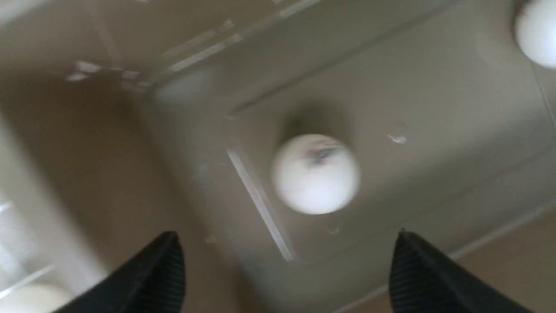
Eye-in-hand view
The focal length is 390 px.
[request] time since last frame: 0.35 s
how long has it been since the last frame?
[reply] it's been 0.35 seconds since the last frame.
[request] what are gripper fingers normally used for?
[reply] grabbing and holding things
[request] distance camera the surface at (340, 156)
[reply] I'd say 7.8 inches.
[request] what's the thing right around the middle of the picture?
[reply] it's a round white ball with a dark smudge or marking on it.
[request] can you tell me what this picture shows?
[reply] it's a blurry view of a pale round object on a grey-brown surface with raised edges, with another white round thing partly in view and two dark gripper tips along the bottom.
